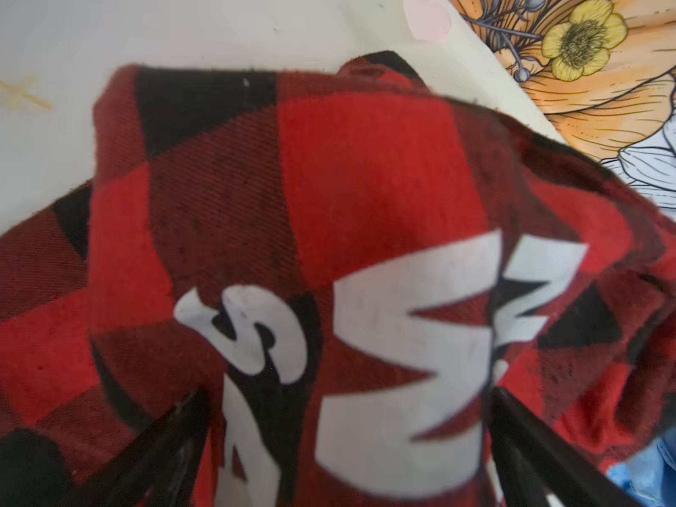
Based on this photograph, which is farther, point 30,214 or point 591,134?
point 591,134

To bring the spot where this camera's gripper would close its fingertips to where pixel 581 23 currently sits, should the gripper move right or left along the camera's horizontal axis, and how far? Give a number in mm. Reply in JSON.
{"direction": "right", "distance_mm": 203}

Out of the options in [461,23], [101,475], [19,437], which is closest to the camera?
[101,475]

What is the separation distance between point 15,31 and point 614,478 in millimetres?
523

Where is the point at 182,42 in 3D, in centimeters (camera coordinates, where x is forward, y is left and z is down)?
(15.4, 8.3, -10.7)

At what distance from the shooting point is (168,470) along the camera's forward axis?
0.081 m

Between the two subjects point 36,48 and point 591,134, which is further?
point 591,134

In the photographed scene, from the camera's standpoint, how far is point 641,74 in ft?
0.759

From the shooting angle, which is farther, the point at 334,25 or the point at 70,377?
the point at 334,25

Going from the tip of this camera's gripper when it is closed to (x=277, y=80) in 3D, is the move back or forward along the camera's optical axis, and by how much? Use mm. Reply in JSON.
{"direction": "back", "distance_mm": 33}

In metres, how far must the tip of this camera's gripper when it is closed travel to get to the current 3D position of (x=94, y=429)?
0.119

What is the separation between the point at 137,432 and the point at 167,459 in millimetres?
42

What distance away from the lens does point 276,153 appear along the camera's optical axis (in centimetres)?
6.3

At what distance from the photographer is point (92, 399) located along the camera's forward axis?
13.2cm

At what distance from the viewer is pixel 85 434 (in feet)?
0.433

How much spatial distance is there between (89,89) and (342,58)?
5.54 inches

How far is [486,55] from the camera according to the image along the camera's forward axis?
0.798ft

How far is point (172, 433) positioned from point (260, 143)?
0.075 metres

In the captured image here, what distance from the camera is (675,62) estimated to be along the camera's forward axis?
21.5 cm

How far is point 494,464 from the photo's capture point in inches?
3.54

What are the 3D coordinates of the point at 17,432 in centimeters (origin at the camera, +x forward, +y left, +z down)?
(12.4, 13.0, 6.8)

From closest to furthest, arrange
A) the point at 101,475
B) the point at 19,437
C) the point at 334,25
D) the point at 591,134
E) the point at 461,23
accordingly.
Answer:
the point at 101,475
the point at 19,437
the point at 334,25
the point at 461,23
the point at 591,134

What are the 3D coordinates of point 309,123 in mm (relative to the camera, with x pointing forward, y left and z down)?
(62, 6, -27)

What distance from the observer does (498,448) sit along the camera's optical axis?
0.089m

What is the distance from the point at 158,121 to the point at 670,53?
36.3cm

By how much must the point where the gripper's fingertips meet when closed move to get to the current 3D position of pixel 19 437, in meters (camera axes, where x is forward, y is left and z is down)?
(0.028, 0.132, 0.022)
